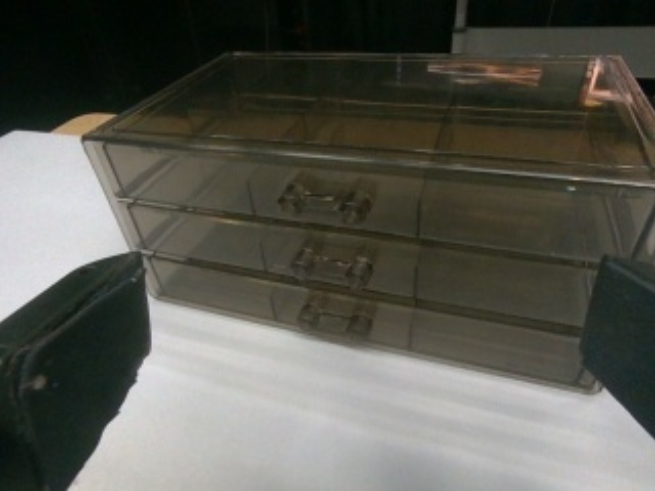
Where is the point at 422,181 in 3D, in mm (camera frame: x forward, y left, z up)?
(159, -34, 23)

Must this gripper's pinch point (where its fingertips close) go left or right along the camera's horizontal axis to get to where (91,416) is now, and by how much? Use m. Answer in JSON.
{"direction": "left", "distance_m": 0.040}

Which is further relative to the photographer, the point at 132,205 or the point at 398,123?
the point at 398,123

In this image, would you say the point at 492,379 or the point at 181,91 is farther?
the point at 181,91

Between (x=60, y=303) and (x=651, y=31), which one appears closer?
(x=60, y=303)

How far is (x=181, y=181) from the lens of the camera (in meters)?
0.20

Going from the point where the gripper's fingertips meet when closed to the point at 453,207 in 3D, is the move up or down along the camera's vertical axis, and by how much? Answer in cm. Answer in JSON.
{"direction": "up", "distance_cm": 2.0}

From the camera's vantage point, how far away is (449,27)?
1.45 metres

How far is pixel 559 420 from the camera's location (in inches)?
7.35

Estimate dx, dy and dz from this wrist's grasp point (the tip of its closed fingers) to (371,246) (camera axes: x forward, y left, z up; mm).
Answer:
(72, -11, 6)

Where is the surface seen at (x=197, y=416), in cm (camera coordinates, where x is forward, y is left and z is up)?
(20.1, 5.9, -7.8)

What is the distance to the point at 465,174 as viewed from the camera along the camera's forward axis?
0.15m

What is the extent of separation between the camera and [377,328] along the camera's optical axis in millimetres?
212

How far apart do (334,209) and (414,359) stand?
0.302 feet

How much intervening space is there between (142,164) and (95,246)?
14.0cm

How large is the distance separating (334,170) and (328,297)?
0.221ft

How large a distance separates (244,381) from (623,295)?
0.564ft

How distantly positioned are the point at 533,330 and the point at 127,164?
189 mm

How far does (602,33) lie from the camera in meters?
1.41

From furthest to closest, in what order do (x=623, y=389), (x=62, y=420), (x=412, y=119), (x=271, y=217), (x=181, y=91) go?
(x=412, y=119) → (x=181, y=91) → (x=271, y=217) → (x=623, y=389) → (x=62, y=420)

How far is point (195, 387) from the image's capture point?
0.21 meters

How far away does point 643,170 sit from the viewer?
0.465 feet

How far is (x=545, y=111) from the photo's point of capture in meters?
0.24

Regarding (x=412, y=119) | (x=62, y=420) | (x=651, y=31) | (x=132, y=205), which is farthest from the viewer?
(x=651, y=31)

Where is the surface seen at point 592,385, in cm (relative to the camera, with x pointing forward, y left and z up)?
(19.1, -11.3, -6.0)

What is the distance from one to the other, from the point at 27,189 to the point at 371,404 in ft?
1.17

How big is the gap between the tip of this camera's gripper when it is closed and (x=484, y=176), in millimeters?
66
